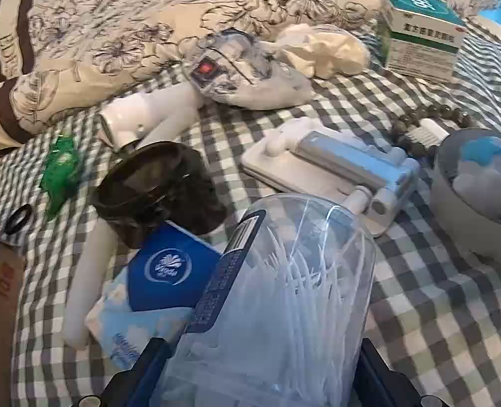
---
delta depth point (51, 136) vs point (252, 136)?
Approx. 11.8 cm.
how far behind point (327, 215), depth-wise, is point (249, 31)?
Approx. 26.7 cm.
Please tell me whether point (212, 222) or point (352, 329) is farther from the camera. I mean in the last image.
Point (212, 222).
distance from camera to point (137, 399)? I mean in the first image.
Approx. 6.7 cm.
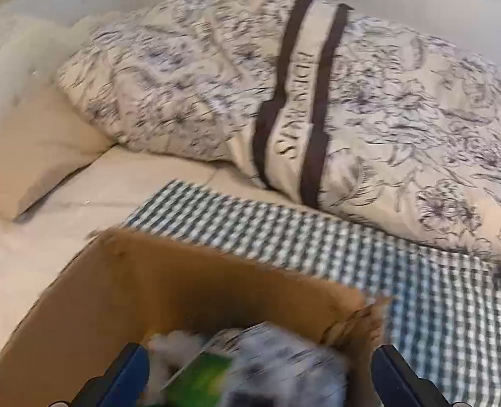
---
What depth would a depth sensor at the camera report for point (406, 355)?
Approx. 27.4 cm.
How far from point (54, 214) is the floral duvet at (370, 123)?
Approx. 63.5 cm.
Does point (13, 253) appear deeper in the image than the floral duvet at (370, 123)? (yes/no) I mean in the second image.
No.
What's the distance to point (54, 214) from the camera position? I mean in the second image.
Approx. 50.6 cm.
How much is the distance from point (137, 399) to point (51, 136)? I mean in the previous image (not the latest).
Approx. 40.3 cm.
